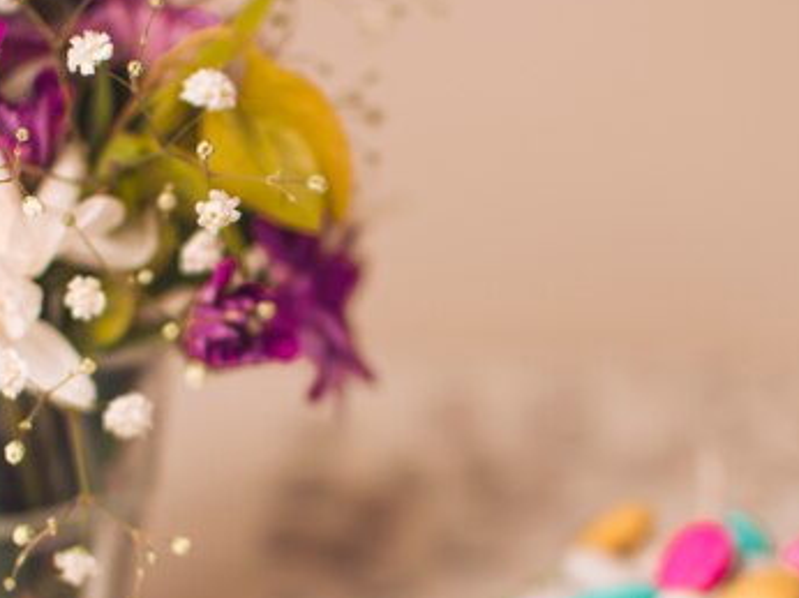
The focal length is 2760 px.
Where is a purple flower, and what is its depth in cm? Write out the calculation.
Position in the image: (239, 322)
Endpoints: (192, 308), (299, 342)
Size in the image = sqrt((299 - 192)**2 + (342 - 308)**2) = 112 px
Real size ~ 2.1 cm
Distance = focal length * real size / size in the image = 2760 * 2.1 / 112 = 51.8 cm
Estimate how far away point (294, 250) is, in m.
0.550
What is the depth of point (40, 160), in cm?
51.1
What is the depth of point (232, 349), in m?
0.516
